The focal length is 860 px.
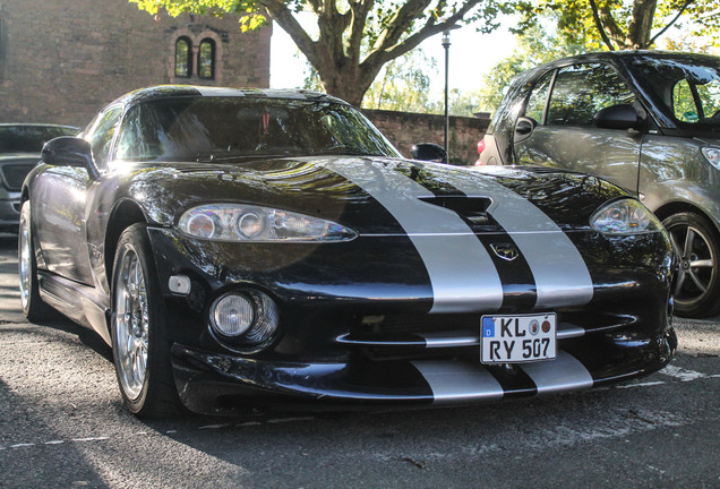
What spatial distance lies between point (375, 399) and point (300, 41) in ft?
49.1

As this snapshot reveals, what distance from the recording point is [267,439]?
2.97 meters

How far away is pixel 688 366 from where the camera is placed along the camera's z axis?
4.16 metres

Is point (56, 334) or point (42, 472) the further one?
point (56, 334)

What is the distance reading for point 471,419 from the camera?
322 cm

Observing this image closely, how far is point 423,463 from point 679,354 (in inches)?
87.1

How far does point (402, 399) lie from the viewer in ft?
9.16

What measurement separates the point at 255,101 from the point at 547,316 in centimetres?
210

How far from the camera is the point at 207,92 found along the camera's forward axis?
4.44 m

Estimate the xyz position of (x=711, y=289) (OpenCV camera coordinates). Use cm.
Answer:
(218, 28, 536)

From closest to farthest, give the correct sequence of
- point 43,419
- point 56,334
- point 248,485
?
point 248,485, point 43,419, point 56,334

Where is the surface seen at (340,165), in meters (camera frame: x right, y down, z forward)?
(-0.09, -0.34, 3.74)

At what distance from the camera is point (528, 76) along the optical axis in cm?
695

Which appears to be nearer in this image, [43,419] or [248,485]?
[248,485]

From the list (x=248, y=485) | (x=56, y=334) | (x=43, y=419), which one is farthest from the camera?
(x=56, y=334)

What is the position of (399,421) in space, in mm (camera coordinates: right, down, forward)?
(144, 653, 3184)

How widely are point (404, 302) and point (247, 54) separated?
1174 inches

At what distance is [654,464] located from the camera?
2.72 meters

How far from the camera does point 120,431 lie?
3061 millimetres

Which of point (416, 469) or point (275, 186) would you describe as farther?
point (275, 186)

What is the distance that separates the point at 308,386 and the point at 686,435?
1.36 meters

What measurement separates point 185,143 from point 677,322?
3.25 metres

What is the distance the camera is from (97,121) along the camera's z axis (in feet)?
16.3
